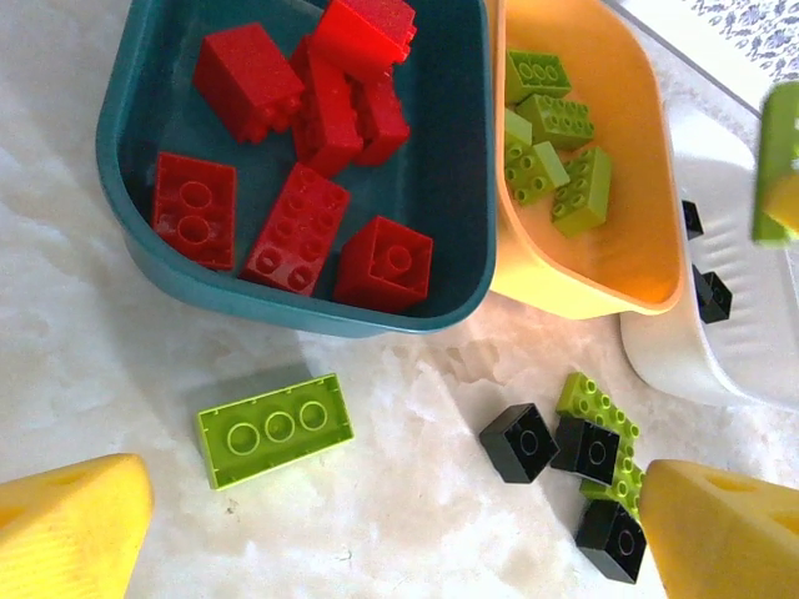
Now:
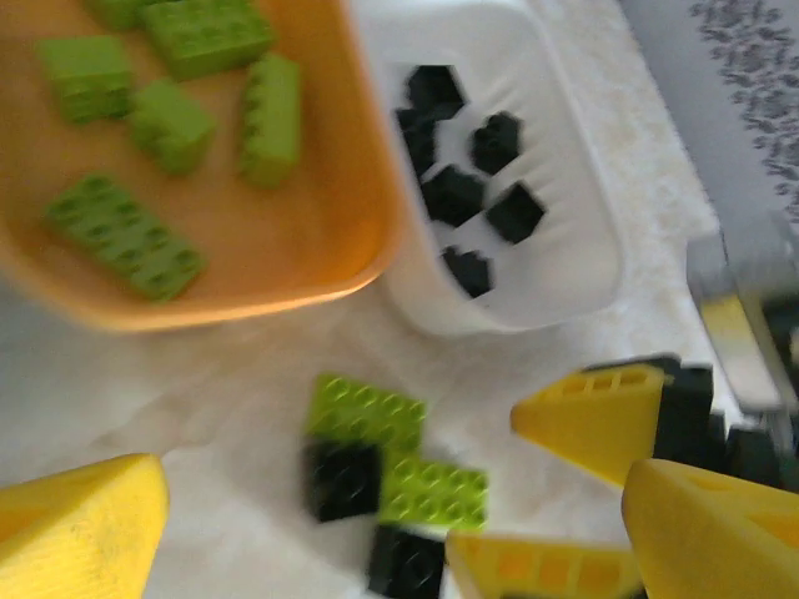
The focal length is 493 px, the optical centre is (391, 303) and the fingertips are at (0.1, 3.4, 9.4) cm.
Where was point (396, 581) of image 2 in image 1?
[612, 542]
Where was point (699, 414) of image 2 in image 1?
out of view
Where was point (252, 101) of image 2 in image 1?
[580, 173]
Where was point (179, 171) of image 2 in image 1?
[525, 202]
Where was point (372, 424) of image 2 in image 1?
[606, 423]
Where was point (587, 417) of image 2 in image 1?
out of view
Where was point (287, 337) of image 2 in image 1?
[557, 339]
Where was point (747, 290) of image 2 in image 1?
out of view
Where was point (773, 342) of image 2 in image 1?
out of view
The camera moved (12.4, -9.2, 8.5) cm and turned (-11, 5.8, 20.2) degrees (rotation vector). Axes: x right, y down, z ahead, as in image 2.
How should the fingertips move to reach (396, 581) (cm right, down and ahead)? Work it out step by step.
In image 1: (612, 542)
Lens distortion: small
Corrected for the turn = (612, 542) rotated by (11, -5.8, -20.2) degrees = (591, 356)
Shift in y = 356 - 581 = -225 px
Pixels from centre = 356 - 303 = 53 px
Depth = (focal length * move down - pixels from centre * move ahead) / shift = (493 * (-9.2) - 53 * 8.5) / (-225) = (-4535.6 - 450.5) / (-225) = -4986.1 / (-225) = 22.2 cm
Right of the camera = (x - centre x) * depth / focal length = (396 - 391) * 22.2 / 493 = 0.2 cm
Down from the camera = (y - centre y) * depth / focal length = (581 - 303) * 22.2 / 493 = 12.5 cm
Offset = (right, down, depth) - fingertips = (0.2, 12.5, 22.2) - (0.1, 3.4, 9.4) = (0.1, 9.1, 12.8) cm
Between the fingers? no
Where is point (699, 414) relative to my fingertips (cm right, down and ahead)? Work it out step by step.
In image 1: out of view, so can't triangulate
Depth ≈ 17.8 cm
Right of the camera ≈ 11.3 cm
Down from the camera ≈ 4.1 cm
Offset = (right, down, depth) - fingertips = (11.3, 4.1, 17.8) - (0.1, 3.4, 9.4) = (11.2, 0.7, 8.4) cm
Between the fingers? no
